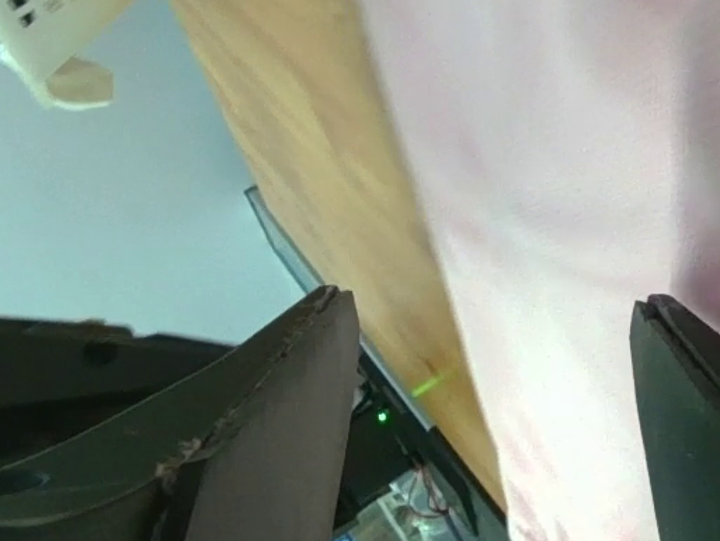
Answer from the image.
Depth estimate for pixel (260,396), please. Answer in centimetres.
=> about 9.8 centimetres
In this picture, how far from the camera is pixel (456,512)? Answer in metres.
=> about 0.718 metres
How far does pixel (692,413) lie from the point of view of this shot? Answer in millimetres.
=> about 99 millimetres
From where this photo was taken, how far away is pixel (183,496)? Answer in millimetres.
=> about 76 millimetres
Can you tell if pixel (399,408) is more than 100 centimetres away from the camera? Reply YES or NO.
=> NO
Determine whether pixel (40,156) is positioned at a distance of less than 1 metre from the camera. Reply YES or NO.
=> YES
